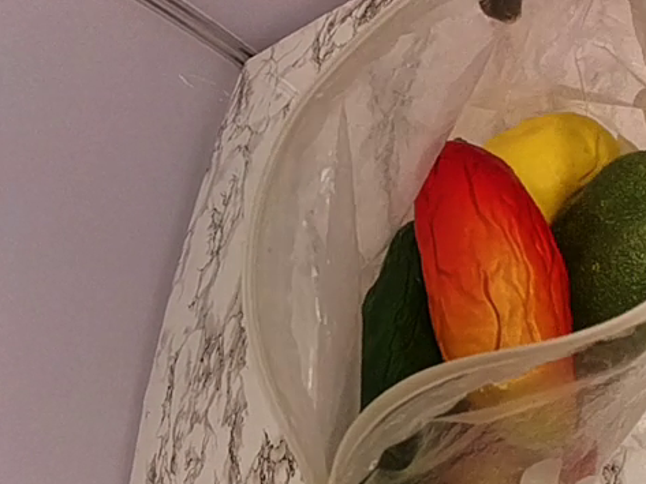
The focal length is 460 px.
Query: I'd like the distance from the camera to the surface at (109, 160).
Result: around 0.63 meters
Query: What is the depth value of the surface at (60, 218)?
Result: around 0.57 meters
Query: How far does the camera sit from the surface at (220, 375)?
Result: around 0.49 meters
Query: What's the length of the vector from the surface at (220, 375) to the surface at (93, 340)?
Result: around 0.22 meters
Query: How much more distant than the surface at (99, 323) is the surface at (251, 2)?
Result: around 0.12 meters
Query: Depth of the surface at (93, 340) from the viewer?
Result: around 0.58 meters
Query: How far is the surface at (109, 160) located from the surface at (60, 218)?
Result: around 0.12 meters
